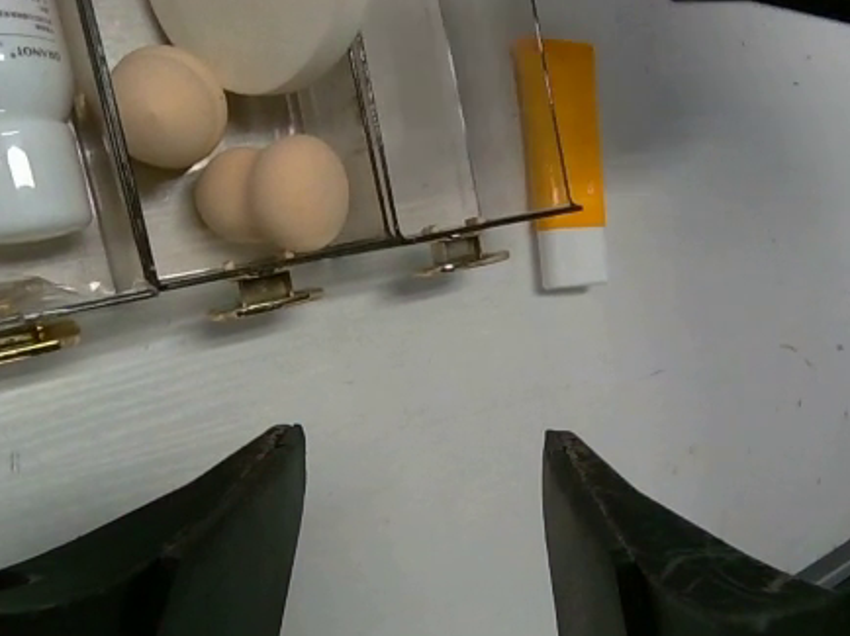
**Straight-line distance, gripper fingertips to the beige egg-shaped sponge at (173, 102)? In centimeters, please.**
Roughly 14.5 cm.

**Give the along-axis distance from the fingertip plane to the orange white-capped tube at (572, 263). In centimeters, please.**
Roughly 17.9 cm.

**Side offset from my fingertips to the orange white-capped tube? In centimeters, please.**
6.2 cm to the right.

